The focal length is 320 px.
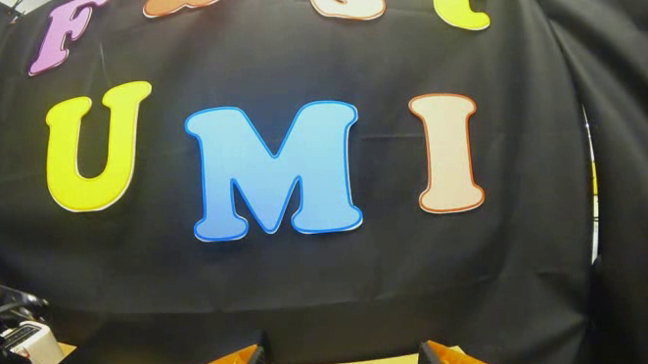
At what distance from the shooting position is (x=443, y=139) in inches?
25.35

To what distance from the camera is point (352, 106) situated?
634 millimetres

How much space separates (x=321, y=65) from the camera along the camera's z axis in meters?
0.635

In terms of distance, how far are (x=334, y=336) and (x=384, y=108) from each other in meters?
0.566

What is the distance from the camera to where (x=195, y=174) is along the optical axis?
1.970ft

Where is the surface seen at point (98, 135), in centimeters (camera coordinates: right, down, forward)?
(-51.4, -13.9, 57.4)

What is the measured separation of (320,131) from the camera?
62.4 cm

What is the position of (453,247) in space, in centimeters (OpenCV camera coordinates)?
(28.5, 15.7, 63.0)

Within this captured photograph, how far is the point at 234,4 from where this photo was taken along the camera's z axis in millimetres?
625

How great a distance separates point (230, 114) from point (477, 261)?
2.130 ft

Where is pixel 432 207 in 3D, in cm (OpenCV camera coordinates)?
(22.9, 5.9, 63.3)

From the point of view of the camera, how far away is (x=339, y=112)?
630 millimetres

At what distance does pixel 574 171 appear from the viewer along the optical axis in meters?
0.560

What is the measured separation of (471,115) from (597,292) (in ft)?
1.850

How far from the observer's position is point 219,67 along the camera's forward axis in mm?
615

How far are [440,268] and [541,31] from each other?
31.19 inches

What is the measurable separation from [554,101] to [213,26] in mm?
837

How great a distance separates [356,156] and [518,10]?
28.93 inches
